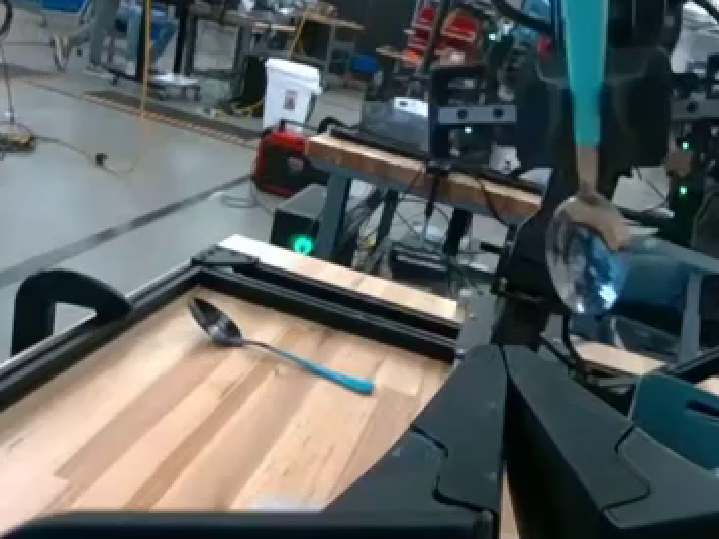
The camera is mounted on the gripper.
Looking at this photo, what's the depth of point x=93, y=221? Round it.
Estimated at 11ft.
Give the depth of point x=77, y=233 relative to the camera. Round it.
I'd estimate 10ft.
From where this photo was taken, how far away is point x=202, y=83? Round it.
It's about 18ft away.
If I'm looking through this camera, how far away is point x=374, y=243? Round it.
About 9ft from the camera.
camera to the teal-green-handled spoon @ x=580, y=35 longer than camera to point x=51, y=81? Write 1 for yes and 0 for no.
0
